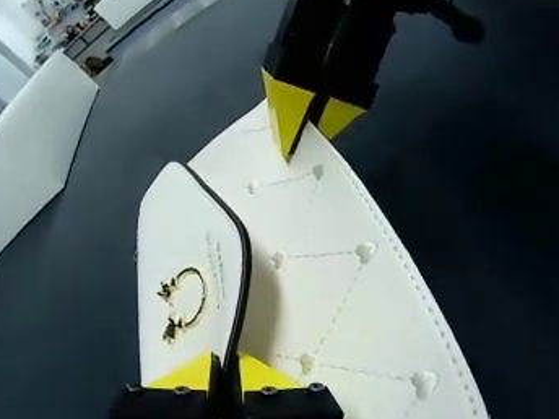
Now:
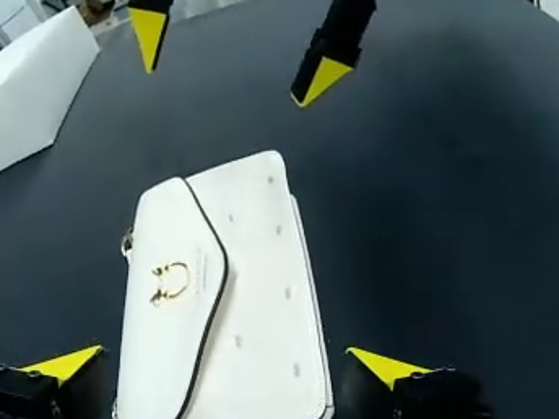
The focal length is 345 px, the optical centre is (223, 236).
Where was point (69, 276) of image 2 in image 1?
[92, 323]
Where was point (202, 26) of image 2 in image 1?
[192, 30]
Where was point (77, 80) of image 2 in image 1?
[80, 121]
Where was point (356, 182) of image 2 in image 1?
[409, 112]
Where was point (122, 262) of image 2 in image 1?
hidden
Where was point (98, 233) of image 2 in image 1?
[122, 264]
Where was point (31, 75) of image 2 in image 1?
[26, 124]
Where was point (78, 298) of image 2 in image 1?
[105, 346]
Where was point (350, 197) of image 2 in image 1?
[408, 130]
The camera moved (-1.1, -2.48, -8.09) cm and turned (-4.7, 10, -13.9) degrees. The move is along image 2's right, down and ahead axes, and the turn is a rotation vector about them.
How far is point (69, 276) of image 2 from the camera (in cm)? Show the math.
Match in image 1: (92, 323)
Lens distortion: too large to triangulate
Depth ≈ 34.8 cm
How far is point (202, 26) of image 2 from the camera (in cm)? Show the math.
Match in image 1: (192, 30)
Lens distortion: too large to triangulate
Depth ≈ 61.3 cm
